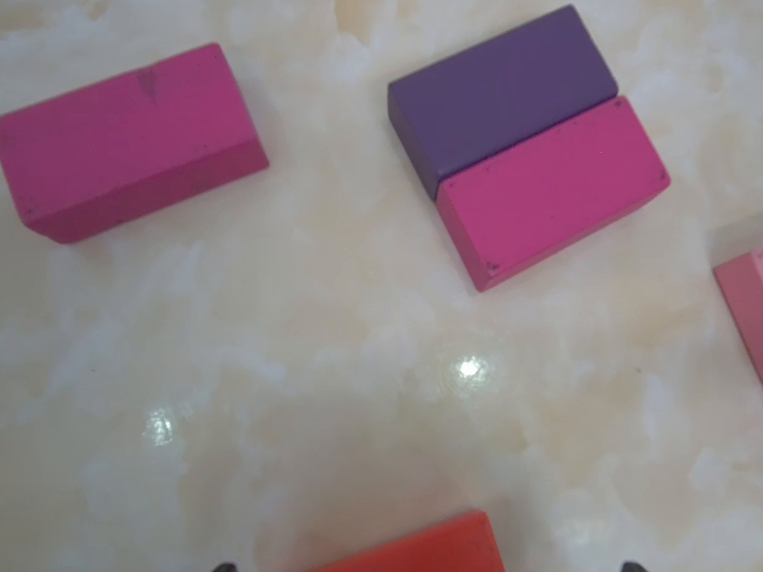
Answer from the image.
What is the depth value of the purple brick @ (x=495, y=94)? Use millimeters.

119 millimeters

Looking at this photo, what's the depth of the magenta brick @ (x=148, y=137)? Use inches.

4.3 inches

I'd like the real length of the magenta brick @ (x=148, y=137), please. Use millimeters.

60 millimeters

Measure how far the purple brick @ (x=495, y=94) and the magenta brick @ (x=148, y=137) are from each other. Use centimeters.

9.1 centimeters

